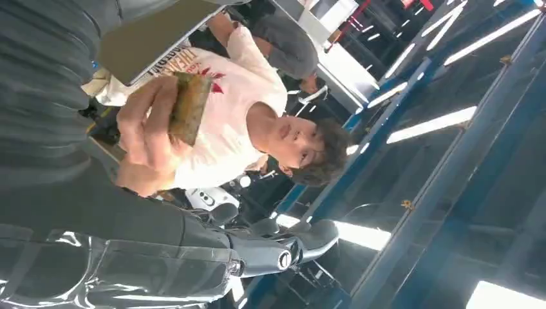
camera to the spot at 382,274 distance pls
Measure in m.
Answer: 2.28 m.
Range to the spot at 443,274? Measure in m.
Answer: 2.11 m.
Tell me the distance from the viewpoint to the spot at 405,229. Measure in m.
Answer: 2.36 m.
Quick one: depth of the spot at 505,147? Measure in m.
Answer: 2.29 m.
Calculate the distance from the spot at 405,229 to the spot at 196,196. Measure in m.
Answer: 1.75 m.
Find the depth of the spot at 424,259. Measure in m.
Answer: 2.07 m.
